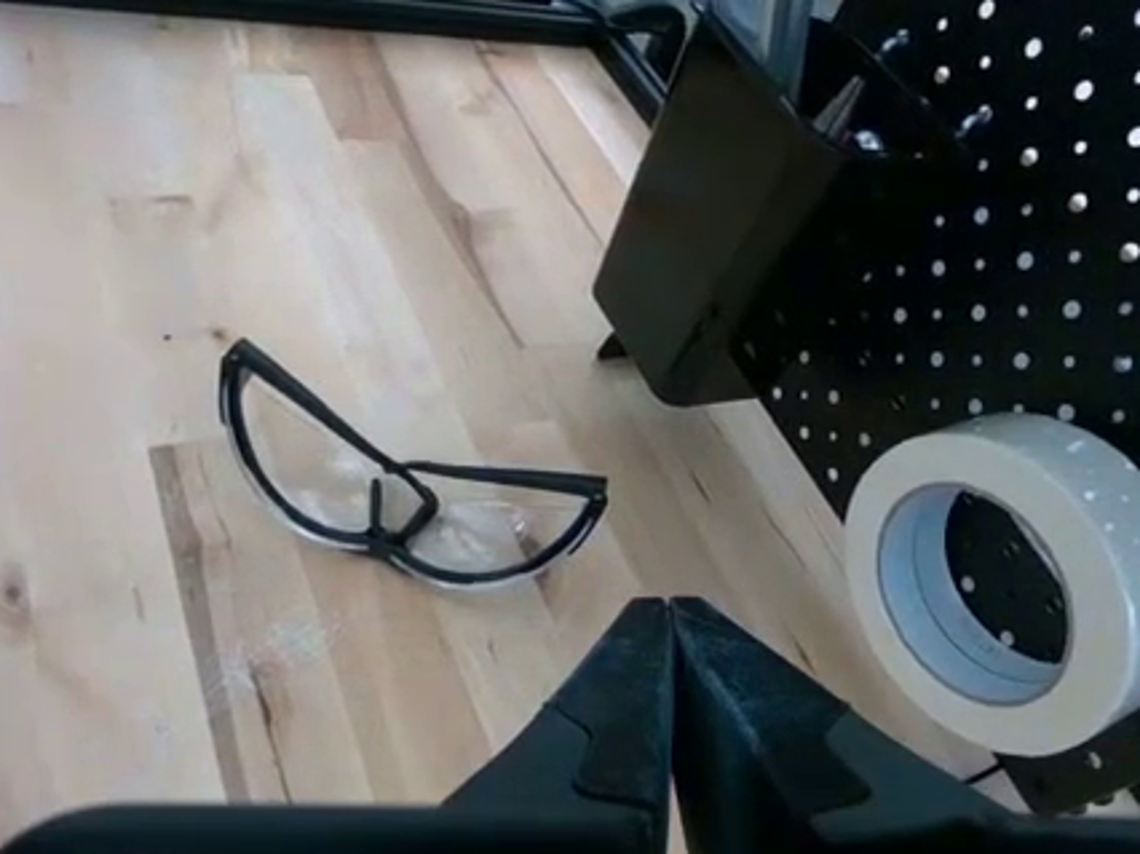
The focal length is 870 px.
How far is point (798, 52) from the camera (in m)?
0.29
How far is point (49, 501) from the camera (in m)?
0.32
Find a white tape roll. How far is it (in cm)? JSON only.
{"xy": [1023, 705], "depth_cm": 29.1}
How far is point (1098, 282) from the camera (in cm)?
28.3
